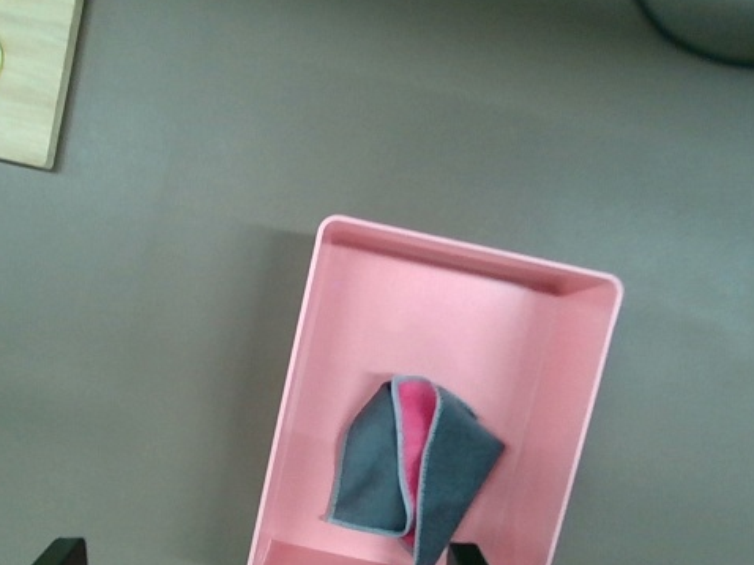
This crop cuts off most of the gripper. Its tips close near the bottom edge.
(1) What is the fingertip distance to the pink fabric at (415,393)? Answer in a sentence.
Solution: The distance separating the pink fabric at (415,393) from the fingertips is 40.9 cm.
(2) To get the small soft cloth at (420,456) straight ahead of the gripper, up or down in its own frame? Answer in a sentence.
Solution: For pointing at the small soft cloth at (420,456), the required vertical shift in the tool frame is down.
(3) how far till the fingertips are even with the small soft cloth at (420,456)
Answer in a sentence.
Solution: To be level with the small soft cloth at (420,456), the gripper must still advance 38.5 cm.
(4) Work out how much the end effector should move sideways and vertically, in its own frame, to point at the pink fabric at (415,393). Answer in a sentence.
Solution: To center the pink fabric at (415,393) on the tool axis, the gripper moves 10.8 cm to the right and 4.1 cm down.
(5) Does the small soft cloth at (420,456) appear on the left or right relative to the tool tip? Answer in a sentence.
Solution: The side of the gripper that the small soft cloth at (420,456) is on is the right.
